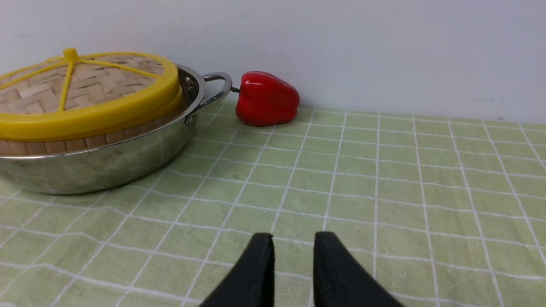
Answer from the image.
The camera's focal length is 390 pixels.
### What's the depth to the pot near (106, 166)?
That's 37.6cm.

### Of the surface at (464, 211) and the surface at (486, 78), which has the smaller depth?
It's the surface at (464, 211).

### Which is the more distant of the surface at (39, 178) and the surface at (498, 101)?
It's the surface at (498, 101).

